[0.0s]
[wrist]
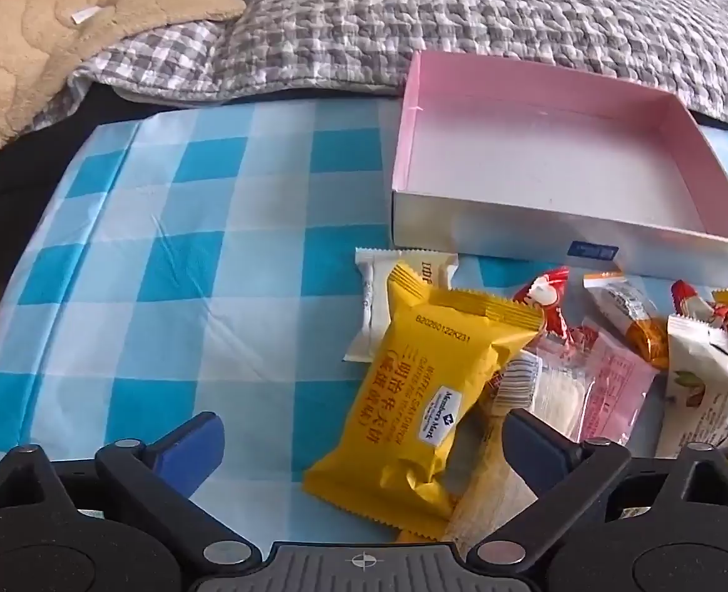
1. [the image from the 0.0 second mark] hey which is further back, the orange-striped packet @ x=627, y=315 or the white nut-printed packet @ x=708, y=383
The orange-striped packet sits farther back.
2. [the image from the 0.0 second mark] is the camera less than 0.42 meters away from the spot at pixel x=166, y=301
yes
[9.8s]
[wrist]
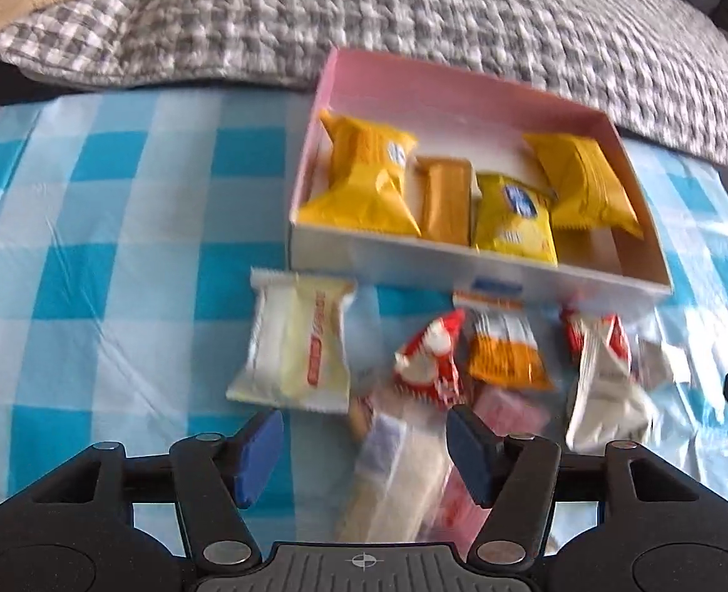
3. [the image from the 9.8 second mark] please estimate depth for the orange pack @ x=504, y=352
I'd estimate 0.252 meters.
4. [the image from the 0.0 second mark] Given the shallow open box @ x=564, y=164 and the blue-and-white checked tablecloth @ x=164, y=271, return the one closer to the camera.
Pretty sure it's the blue-and-white checked tablecloth.
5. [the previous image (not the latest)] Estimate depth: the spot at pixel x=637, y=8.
Maybe 0.411 meters.
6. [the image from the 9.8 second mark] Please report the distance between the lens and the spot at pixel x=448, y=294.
It's roughly 0.297 meters from the lens.
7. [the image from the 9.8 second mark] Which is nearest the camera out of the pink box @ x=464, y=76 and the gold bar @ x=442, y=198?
the gold bar
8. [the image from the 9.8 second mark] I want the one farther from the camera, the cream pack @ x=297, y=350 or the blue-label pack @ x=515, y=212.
I'd go with the blue-label pack.
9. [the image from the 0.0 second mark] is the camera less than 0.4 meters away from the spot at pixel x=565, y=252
yes
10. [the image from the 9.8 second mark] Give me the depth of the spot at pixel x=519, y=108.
That's 0.384 meters.
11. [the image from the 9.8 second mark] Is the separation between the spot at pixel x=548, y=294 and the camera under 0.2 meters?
no
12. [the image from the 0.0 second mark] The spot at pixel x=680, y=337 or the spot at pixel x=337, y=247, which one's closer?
The spot at pixel x=680, y=337, it seems.
